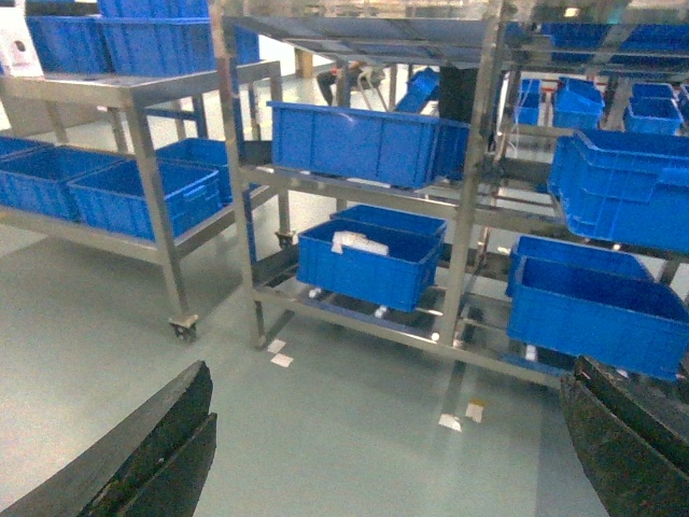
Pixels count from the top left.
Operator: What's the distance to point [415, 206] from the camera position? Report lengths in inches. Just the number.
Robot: 41.4
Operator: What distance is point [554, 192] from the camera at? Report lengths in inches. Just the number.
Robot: 45.7
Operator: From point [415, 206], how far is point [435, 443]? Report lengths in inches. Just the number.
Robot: 27.2
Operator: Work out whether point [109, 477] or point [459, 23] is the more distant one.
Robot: point [459, 23]
